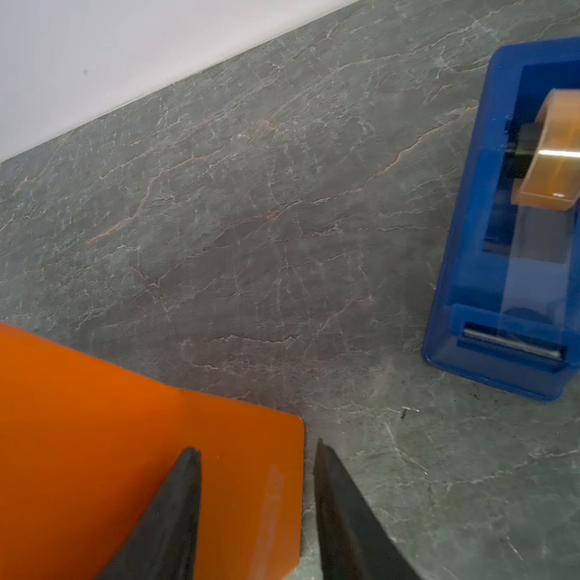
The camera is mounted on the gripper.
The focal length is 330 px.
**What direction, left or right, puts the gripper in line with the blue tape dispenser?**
Right.

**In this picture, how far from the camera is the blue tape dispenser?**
0.132 metres.

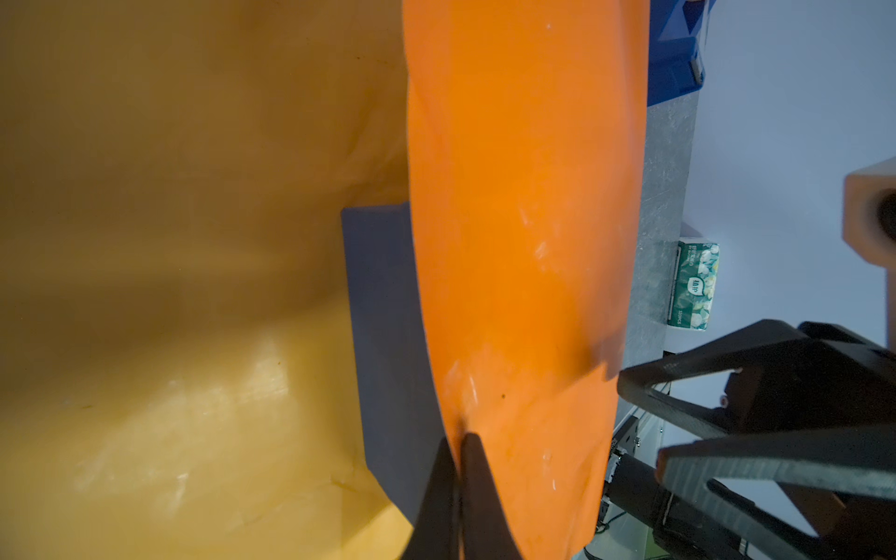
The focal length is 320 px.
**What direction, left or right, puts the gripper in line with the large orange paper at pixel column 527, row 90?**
Right.

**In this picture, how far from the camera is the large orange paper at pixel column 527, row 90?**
0.082 metres.

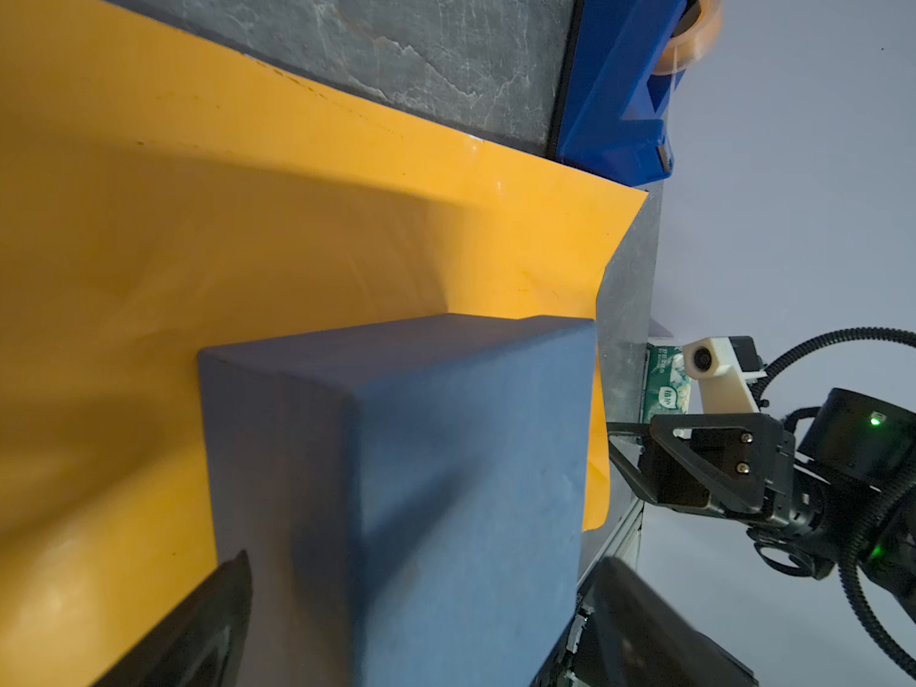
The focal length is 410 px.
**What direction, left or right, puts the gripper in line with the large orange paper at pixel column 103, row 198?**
Left.

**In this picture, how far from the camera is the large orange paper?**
0.103 metres.

